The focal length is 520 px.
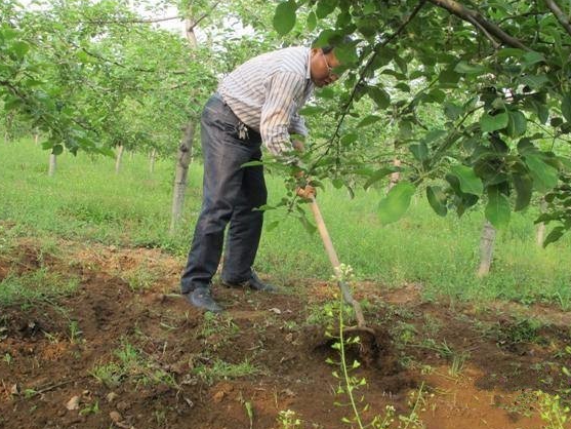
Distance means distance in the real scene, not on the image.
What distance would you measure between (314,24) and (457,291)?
3.23m

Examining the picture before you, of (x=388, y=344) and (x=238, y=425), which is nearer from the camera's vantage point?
(x=238, y=425)

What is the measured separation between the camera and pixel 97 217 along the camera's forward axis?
6.58 metres

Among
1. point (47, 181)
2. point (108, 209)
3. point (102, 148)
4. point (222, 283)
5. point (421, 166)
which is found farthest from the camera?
point (47, 181)

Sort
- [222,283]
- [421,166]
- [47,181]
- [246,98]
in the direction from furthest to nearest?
1. [47,181]
2. [222,283]
3. [246,98]
4. [421,166]

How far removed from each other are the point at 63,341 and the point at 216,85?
3050 millimetres

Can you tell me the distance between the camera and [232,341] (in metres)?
2.72

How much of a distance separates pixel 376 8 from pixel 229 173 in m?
1.92

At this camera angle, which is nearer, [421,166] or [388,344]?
[421,166]

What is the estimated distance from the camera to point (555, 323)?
364 centimetres

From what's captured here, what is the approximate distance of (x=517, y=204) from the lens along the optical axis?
1.29 m

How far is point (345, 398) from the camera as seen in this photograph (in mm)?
2220

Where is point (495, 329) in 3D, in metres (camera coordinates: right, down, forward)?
(1.31, 0.72, 3.33)

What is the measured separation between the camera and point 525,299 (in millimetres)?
4522

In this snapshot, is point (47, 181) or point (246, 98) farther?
point (47, 181)

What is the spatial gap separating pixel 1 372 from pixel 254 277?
2.11 m

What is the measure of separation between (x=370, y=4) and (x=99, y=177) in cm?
1017

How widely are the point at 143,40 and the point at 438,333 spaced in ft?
13.9

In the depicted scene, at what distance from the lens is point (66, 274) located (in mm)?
3439

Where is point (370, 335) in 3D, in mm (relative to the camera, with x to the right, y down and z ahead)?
(457, 649, 2841)

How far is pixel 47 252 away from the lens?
3919 millimetres

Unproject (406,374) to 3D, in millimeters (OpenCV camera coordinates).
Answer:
(573, 757, 2519)

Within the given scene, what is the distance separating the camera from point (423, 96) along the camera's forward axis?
1785 millimetres
